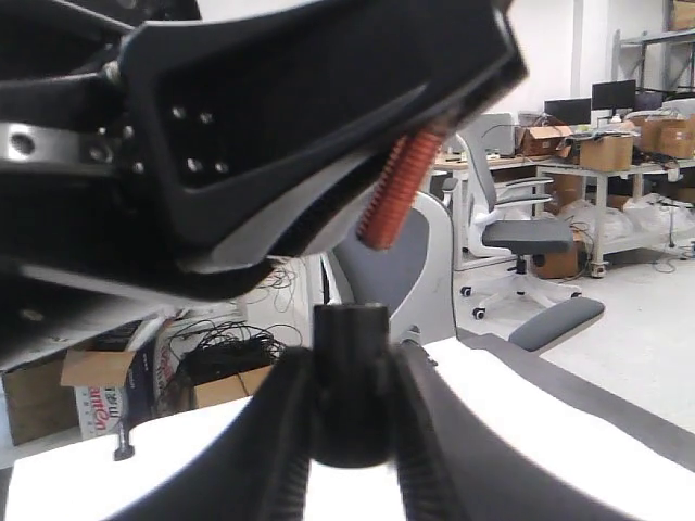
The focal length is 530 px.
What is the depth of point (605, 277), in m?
3.302
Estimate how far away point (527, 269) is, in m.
2.969
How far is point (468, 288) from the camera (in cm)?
317.1
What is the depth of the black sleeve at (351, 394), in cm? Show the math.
True span ≈ 3.2 cm
Edge pixels: (351, 304), (351, 468)
Span in pixels = 468 − 304 = 164 px
Distance from the camera = focal length × true span ÷ span in pixels = 530 × 3.2 ÷ 164 = 10.3 cm
